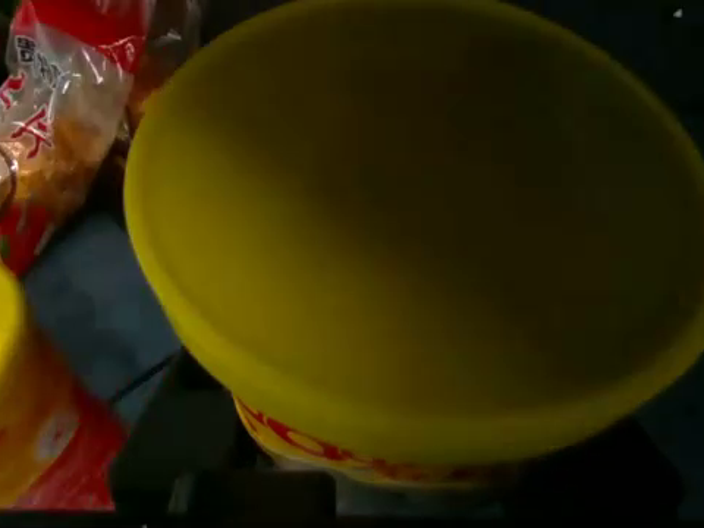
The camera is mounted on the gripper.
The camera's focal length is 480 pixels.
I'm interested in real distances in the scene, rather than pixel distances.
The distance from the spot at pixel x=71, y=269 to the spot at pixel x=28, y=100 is fifteen centimetres.
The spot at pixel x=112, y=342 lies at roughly thirty-five centimetres from the camera.
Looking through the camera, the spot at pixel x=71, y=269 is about forty centimetres away.
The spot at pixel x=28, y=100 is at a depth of thirty-nine centimetres.
